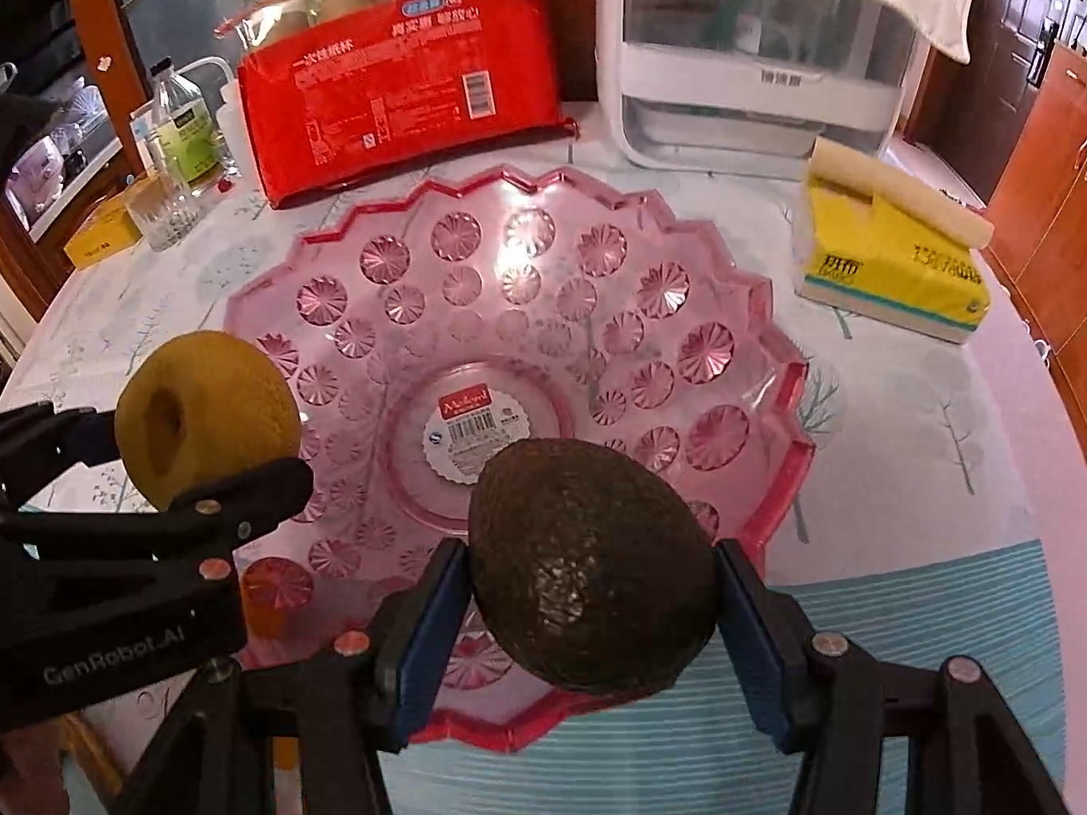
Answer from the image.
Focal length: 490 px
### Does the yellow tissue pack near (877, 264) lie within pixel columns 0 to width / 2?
no

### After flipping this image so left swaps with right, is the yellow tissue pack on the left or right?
left

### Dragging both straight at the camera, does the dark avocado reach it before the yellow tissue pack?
yes

